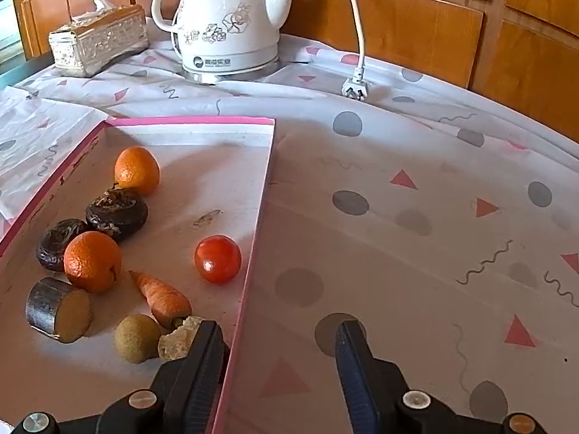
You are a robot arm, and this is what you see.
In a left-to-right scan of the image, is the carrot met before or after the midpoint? Before
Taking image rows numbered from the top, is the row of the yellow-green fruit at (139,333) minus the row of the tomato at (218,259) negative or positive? Positive
